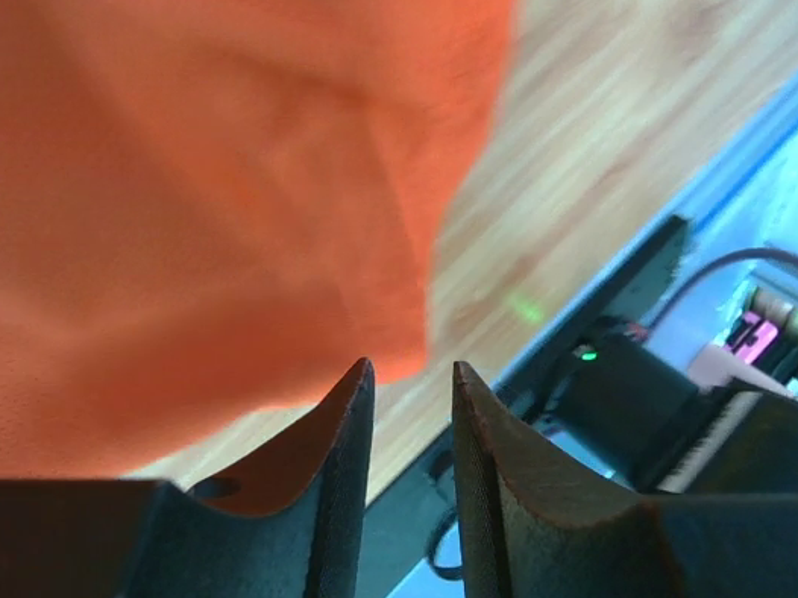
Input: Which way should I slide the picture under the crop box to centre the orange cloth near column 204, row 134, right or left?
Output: right
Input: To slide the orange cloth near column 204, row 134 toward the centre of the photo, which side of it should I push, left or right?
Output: left
